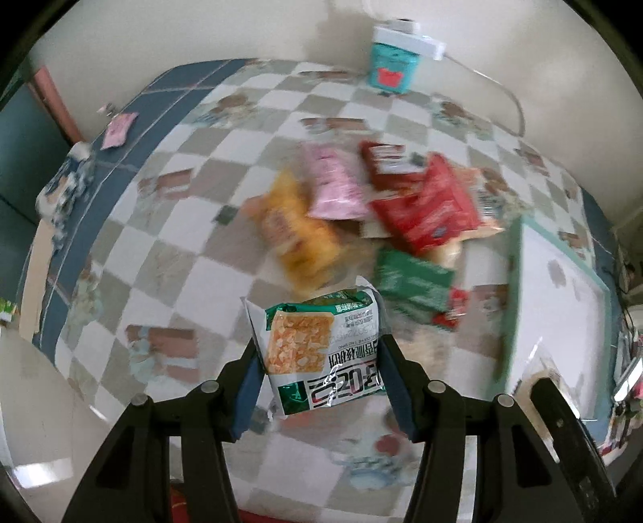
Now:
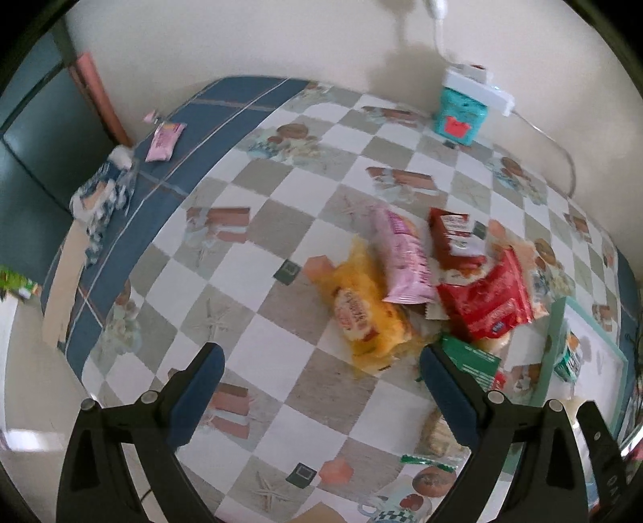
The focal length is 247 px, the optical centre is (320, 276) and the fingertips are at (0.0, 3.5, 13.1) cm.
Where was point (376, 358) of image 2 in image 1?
[312, 277]
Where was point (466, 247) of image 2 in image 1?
[396, 166]
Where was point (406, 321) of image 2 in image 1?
[338, 235]
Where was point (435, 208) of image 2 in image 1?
[366, 141]
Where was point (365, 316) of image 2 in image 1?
[290, 227]
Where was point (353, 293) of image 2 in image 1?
[277, 211]
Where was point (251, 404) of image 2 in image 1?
[199, 346]
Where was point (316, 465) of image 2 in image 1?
[270, 405]
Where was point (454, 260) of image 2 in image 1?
[385, 180]
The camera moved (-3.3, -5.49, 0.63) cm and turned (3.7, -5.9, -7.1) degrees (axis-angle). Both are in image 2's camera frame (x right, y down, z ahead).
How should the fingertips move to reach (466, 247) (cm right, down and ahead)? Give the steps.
Match in image 1: (396, 166)
Lens distortion: too large to triangulate
Depth ~ 20.7 cm
Right of the camera ~ 14.1 cm
Down from the camera ~ -2.8 cm
From the fingertips = (right, down, depth) - fingertips = (14.1, -2.8, 20.7) - (0.0, 3.5, 13.1) = (14.1, -6.3, 7.6) cm
Between the fingers? no
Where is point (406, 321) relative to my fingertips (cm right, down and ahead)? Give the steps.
Match in image 1: (338, 235)
Lens distortion: small
Without the rotation = (338, 235) rotated by (-3.7, 5.9, 7.1) degrees = (368, 255)
Parallax in y = 255 - 321 = -66 px
Pixels from centre = 255 - 276 = -21 px
Depth = (focal length * move down - pixels from centre * move ahead) / parallax = (247 * (-5.49) - (-21) * 0.63) / (-66) = (-1356.03 - (-13.23)) / (-66) = -1342.8 / (-66) = 20.3 cm
Right of the camera ~ 7.5 cm
Down from the camera ~ 3.9 cm
From the fingertips = (right, down, depth) - fingertips = (7.5, 3.9, 20.3) - (0.0, 3.5, 13.1) = (7.5, 0.4, 7.2) cm
Between the fingers? no
